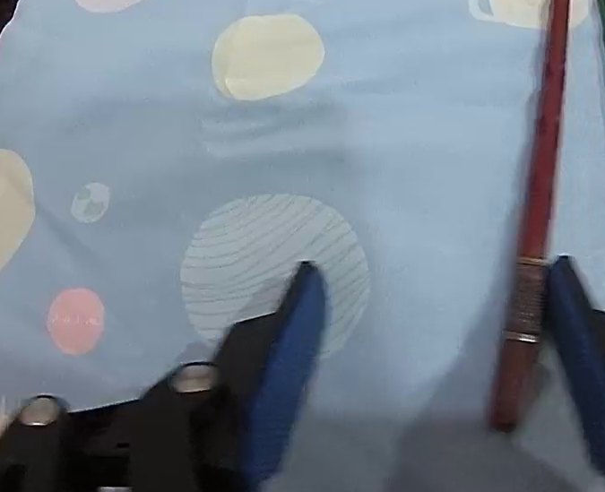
Distance of the spot at (147, 46) from the lens? A rough figure will do. Tell me briefly.
Answer: 17 centimetres or so.
Distance of the spot at (529, 278) from the lens? A rough figure will do. Tell me briefly.
Answer: 12 centimetres or so.
Distance of the spot at (4, 100) from the lens? A rough figure will do. Tell me briefly.
Answer: 18 centimetres or so.
Distance of the spot at (514, 64) from the lens? A rough figure will do. Tell me briefly.
Answer: 14 centimetres or so.
Distance of the spot at (353, 235) from the lens? A rough figure will do. Tell me briefly.
Answer: 13 centimetres or so.
Distance of the spot at (503, 435) from the lens? A rough figure will do. Tell me briefly.
Answer: 11 centimetres or so.
Give me the depth of the spot at (120, 219). A rough figure will do. Tell me briefly.
Answer: 15 centimetres or so.
